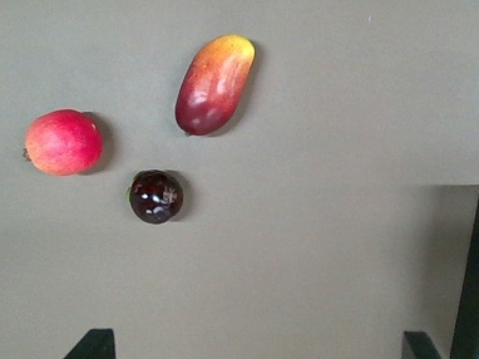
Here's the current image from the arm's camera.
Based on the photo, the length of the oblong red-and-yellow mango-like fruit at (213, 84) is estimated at 11.6 centimeters.
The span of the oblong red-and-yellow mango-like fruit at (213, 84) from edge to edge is 6.3 centimeters.
